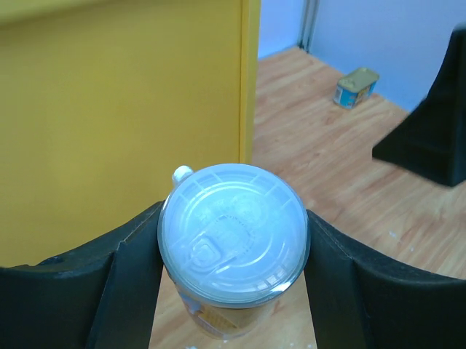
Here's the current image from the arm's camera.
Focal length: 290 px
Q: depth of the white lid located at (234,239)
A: 114 millimeters.
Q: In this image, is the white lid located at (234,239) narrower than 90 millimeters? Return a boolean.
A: True
